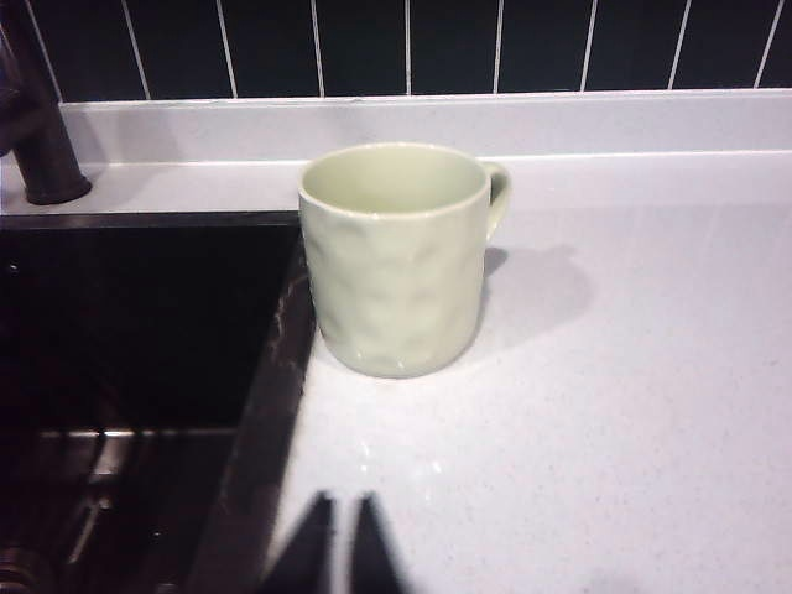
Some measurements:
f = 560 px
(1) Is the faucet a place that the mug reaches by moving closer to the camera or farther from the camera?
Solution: Farther.
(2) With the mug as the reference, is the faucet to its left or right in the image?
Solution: Left.
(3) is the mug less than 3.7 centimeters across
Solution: No.
